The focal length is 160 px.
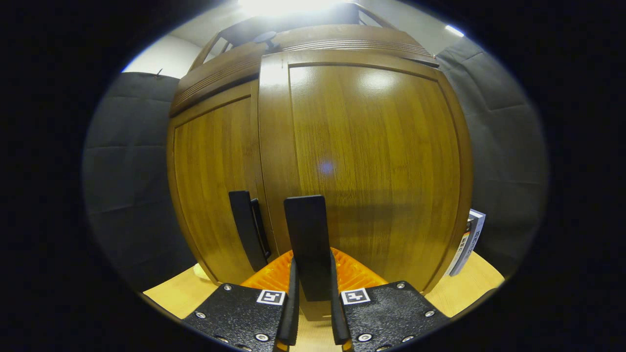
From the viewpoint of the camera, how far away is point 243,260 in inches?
8.96

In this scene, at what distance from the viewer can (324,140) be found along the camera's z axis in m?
0.175

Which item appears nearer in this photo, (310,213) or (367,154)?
(310,213)

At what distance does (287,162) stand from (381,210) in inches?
5.17

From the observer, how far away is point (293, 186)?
0.582 ft

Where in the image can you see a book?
(470, 243)

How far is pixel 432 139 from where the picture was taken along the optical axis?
0.158 meters

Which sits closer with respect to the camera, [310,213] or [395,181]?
[310,213]

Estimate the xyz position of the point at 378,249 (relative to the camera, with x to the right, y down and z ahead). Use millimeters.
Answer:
(89, 109, 185)

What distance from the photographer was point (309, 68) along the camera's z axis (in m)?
0.162

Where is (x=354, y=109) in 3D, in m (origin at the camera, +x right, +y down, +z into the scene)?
(0.048, -0.096, 0.167)

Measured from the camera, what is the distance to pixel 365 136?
0.558 feet

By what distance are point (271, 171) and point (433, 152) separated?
0.211 meters

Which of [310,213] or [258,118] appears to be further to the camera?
[258,118]

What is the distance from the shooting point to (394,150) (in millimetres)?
169

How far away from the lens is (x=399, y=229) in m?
0.179

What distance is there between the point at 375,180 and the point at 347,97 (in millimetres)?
121

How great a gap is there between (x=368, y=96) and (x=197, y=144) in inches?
10.83
